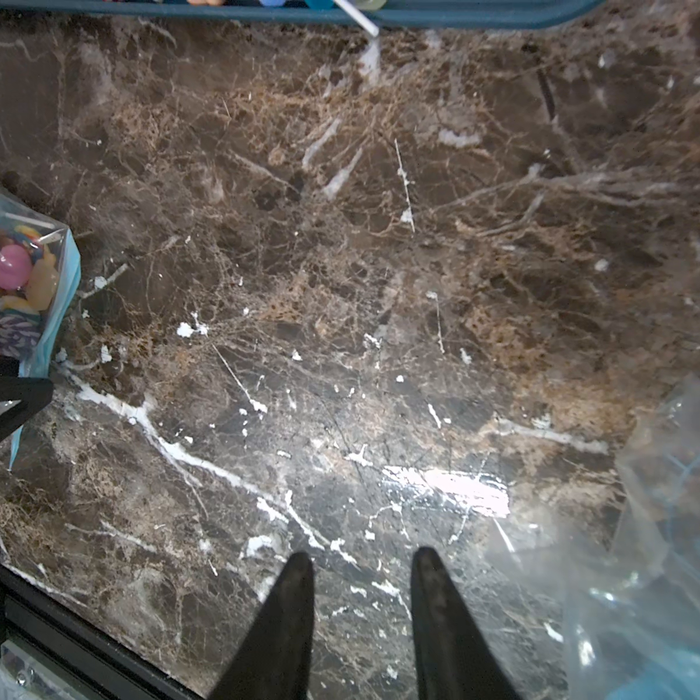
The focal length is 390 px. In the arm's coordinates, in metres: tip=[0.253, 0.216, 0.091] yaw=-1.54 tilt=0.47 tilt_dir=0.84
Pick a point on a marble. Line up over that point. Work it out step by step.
Marble: at (423, 246)
Going straight down, the gripper lands at: (429, 445)
Offset right in the picture ~ -0.005 m
Offset up in the picture ~ 0.079 m
Picture right, in the arm's axes = (cos(yaw), sin(yaw)) = (cos(-1.54), sin(-1.54)) = (0.031, -1.000)
Picture up, in the arm's axes = (-sin(yaw), cos(yaw)) = (1.000, 0.031)
Move = offset right * picture right + offset up * picture up = -0.005 * (0.031, -1.000) + 0.079 * (1.000, 0.031) = (0.079, 0.007) m
Target = tip + move = (0.253, 0.216) + (0.079, 0.007) = (0.332, 0.223) m
Distance to move = sqrt(0.079**2 + 0.007**2) = 0.079 m
Lined up to begin with (within 0.02 m)? 0.079 >= 0.02, so no
